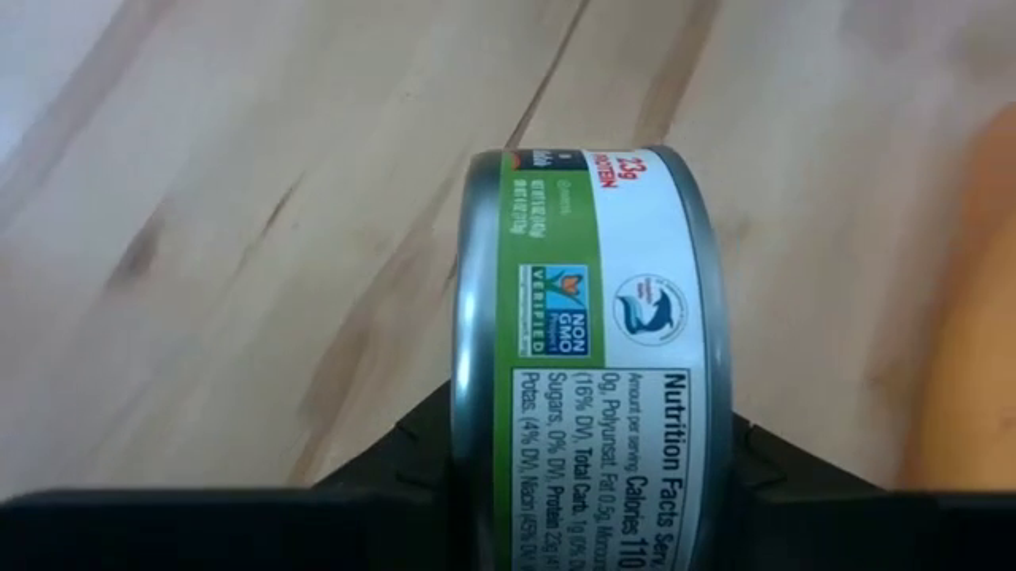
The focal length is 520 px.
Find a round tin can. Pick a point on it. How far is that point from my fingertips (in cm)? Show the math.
Where the fingertips would meet: pixel (559, 380), depth ≈ 11.0 cm
Round tin can: pixel (591, 367), depth ≈ 6.3 cm
Forward = object depth - fingertip depth = 6.3 - 11.0 = -4.7 cm
Right of the fingertips ≈ 0.0 cm
Down from the fingertips ≈ -1.0 cm
Total distance = sqrt(forward^2 + right^2 + down^2) = sqrt((-4.7)^2 + 0.0^2 + (-1.0)^2) = 4.8 cm
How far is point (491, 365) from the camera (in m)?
0.064
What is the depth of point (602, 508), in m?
0.063
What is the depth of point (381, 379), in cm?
14.5
